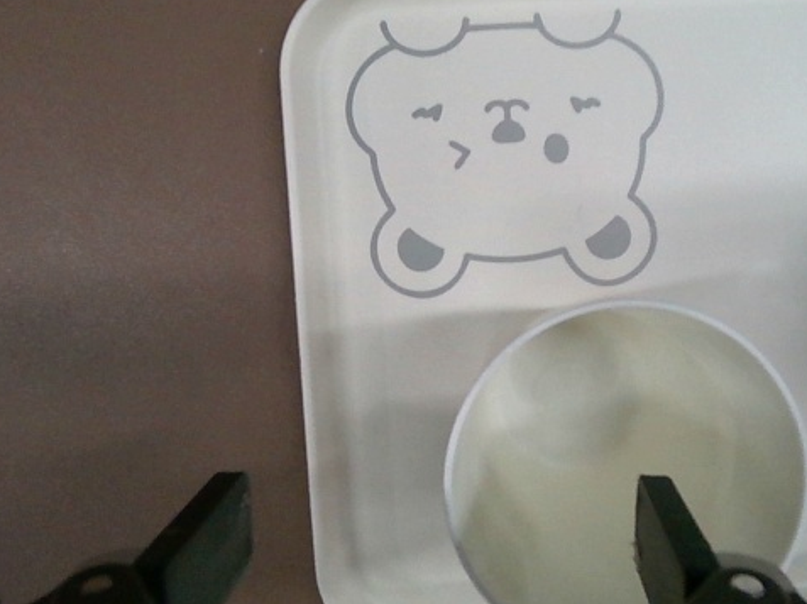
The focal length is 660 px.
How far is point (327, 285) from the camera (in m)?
0.213
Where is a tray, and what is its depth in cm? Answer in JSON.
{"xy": [767, 141], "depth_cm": 21.8}
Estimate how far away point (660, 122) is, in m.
0.217
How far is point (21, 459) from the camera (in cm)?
21.6
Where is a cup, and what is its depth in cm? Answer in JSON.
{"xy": [616, 391], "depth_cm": 21.6}
